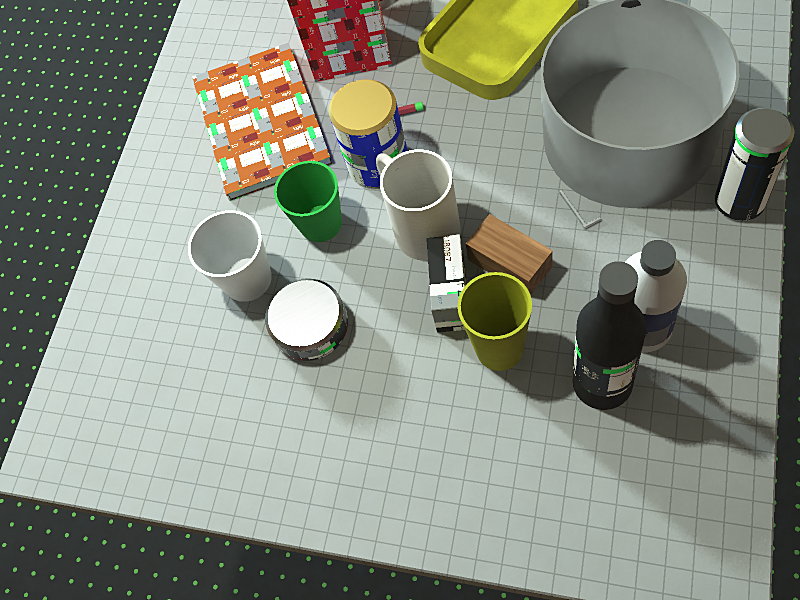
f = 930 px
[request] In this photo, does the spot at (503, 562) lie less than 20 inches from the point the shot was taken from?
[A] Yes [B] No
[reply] [B] No
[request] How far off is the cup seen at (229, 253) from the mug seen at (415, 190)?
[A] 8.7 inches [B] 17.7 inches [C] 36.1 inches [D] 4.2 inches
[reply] [A] 8.7 inches
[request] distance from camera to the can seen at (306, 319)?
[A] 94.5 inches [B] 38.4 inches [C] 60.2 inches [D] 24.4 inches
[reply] [B] 38.4 inches
